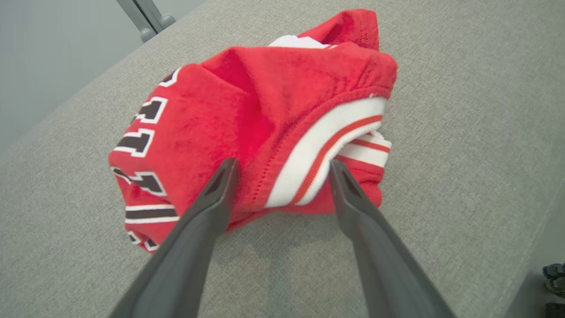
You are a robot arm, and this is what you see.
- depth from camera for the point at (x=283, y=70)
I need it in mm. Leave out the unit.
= 106
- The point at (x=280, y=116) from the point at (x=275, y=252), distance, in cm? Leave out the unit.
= 9.9
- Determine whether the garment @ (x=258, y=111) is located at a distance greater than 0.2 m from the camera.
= No
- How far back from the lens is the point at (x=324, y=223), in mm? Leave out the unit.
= 158
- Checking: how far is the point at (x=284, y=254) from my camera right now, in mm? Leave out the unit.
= 152
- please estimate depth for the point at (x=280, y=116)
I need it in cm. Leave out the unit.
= 9.7
